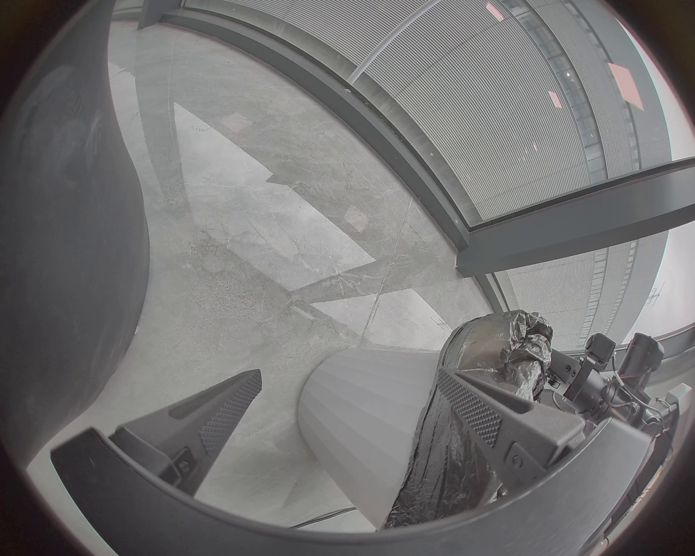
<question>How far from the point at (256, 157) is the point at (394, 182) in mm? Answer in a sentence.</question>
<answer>Measured in 3D, the distance from the point at (394, 182) to the point at (256, 157) is 345 mm.</answer>
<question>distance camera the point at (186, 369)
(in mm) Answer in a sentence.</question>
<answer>As far as I can tell, the point at (186, 369) is 165 mm from the camera.</answer>
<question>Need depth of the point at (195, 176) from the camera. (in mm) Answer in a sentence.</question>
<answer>From the viewpoint of this photo, the point at (195, 176) is 196 mm away.</answer>
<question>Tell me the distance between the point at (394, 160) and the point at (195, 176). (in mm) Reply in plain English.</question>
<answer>Straight-line distance, the point at (394, 160) to the point at (195, 176): 453 mm.</answer>
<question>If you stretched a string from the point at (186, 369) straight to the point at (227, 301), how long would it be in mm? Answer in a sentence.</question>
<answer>Going straight from the point at (186, 369) to the point at (227, 301) covers 98 mm.</answer>
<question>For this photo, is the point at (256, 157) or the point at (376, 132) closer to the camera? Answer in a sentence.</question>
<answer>In the comparison between the point at (256, 157) and the point at (376, 132), the closer to the camera is the point at (256, 157).</answer>
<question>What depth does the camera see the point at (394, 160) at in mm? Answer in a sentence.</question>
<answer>The distance from the camera to the point at (394, 160) is 443 mm.</answer>
